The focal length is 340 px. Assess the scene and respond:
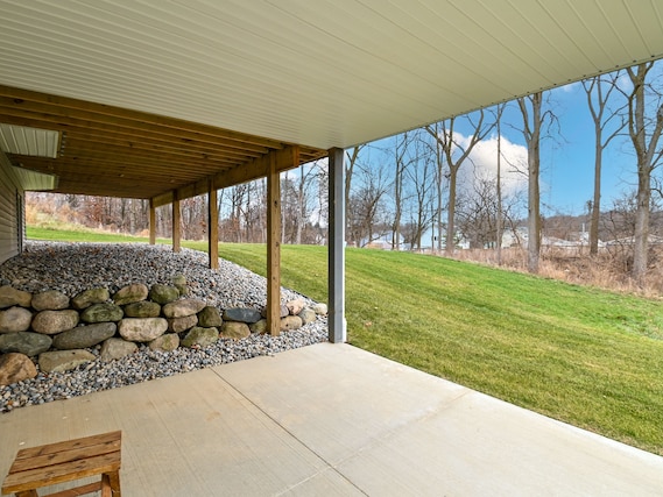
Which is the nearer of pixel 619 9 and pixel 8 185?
pixel 619 9

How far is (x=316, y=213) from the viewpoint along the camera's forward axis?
16257 millimetres

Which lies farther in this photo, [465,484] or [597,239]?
[597,239]

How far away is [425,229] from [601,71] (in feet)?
37.1

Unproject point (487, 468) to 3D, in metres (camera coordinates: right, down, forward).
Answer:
(0.95, 1.34, 2.05)

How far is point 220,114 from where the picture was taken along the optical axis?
309 centimetres

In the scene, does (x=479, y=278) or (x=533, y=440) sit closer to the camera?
(x=533, y=440)

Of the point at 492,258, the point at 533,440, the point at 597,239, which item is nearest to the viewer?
the point at 533,440

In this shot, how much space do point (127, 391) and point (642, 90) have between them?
9.75m

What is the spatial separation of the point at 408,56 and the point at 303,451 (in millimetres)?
2582

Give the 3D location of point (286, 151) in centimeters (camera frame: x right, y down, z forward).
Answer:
(-57, -122, 427)

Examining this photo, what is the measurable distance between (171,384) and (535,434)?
3.12 metres

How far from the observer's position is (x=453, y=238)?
10591mm

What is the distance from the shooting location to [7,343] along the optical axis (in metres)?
3.24

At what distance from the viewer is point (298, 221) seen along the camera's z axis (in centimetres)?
1566

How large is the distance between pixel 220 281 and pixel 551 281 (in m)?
6.63

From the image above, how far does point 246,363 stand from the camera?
3.82 m

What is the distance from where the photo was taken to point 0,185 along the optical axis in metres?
4.42

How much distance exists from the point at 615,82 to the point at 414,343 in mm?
7492

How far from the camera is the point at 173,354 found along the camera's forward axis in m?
3.87

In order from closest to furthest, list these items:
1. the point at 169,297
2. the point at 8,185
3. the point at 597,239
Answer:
the point at 169,297
the point at 8,185
the point at 597,239

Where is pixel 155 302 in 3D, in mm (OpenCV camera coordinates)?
(-2136, 651, 4136)

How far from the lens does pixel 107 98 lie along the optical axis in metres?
2.78
